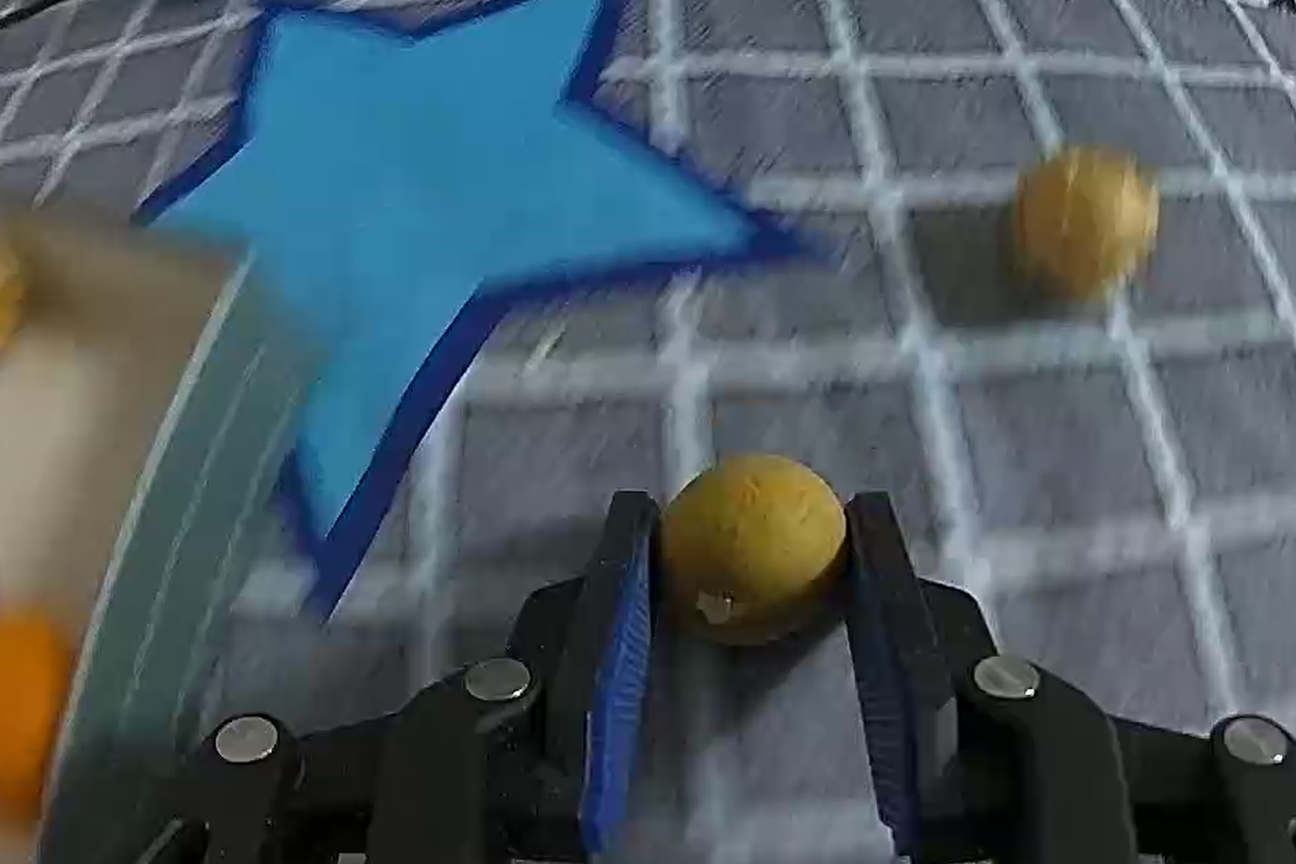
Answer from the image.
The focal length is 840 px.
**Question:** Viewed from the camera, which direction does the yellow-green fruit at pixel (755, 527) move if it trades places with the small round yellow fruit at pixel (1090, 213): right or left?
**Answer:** right

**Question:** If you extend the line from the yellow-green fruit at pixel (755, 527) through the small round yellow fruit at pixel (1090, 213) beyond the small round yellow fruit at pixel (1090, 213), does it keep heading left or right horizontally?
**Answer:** right

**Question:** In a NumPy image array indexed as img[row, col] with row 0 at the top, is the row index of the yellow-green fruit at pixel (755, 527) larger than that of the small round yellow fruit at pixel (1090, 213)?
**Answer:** yes

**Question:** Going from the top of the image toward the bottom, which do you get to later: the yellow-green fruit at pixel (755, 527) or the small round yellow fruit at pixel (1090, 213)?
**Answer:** the yellow-green fruit

